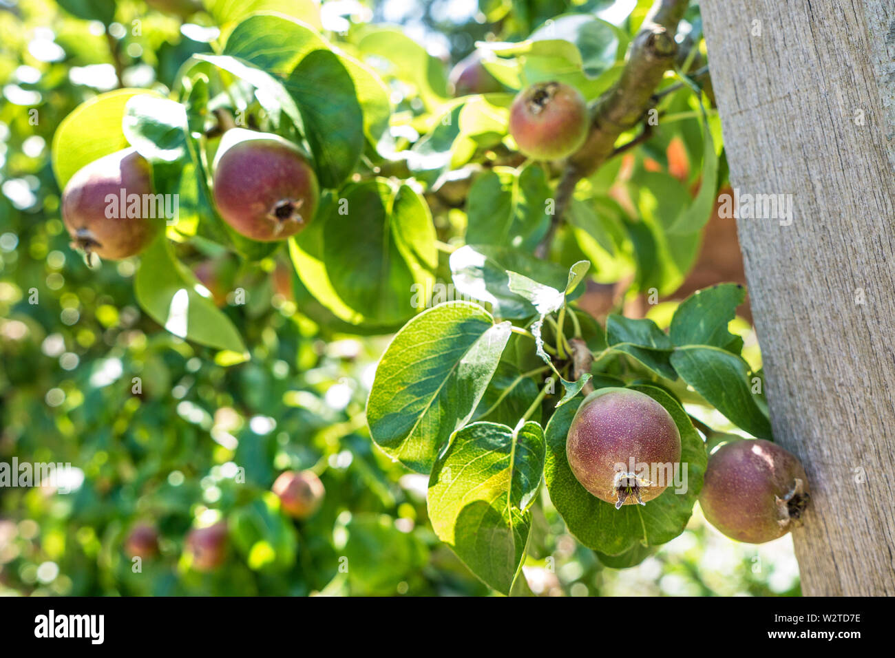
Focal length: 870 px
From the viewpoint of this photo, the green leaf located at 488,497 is 0.334 m away.
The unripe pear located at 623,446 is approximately 0.043 m in width.
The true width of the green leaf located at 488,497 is 0.040 m.
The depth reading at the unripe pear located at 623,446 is 0.303 m.
